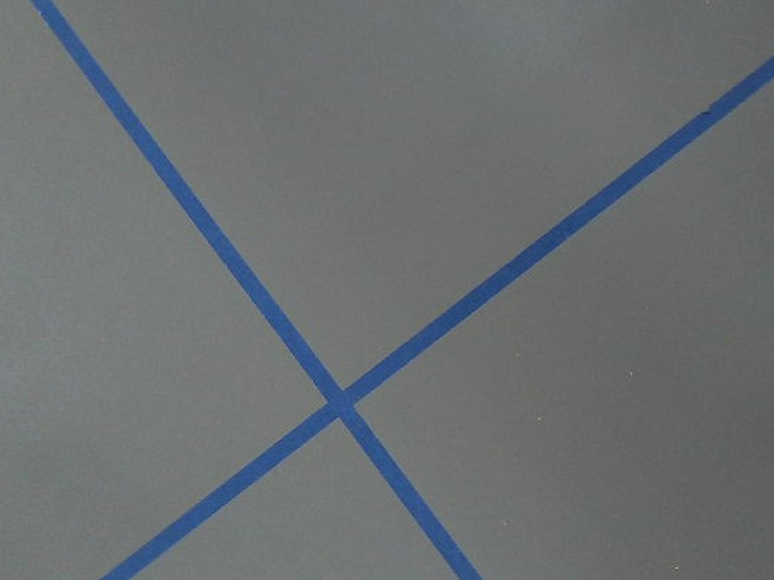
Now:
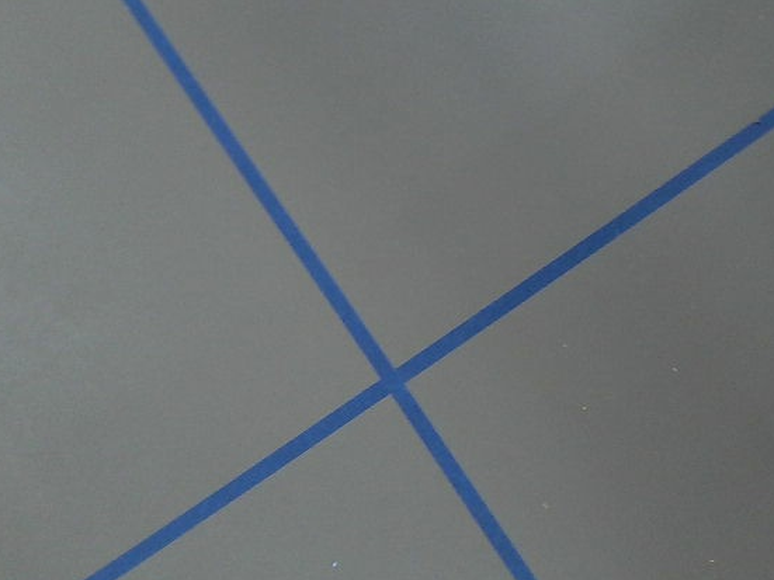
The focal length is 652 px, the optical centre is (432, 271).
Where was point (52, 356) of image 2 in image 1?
out of view
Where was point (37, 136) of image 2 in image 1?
out of view
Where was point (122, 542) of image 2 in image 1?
out of view
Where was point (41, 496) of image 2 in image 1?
out of view
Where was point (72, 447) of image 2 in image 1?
out of view
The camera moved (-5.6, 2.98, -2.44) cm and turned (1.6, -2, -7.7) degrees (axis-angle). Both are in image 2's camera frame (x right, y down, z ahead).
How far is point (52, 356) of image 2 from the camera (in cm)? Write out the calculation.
In image 1: out of view, so can't triangulate
Estimated depth ~ 40.5 cm
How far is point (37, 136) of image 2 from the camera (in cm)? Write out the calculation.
In image 1: out of view, so can't triangulate
Estimated depth ~ 42.0 cm
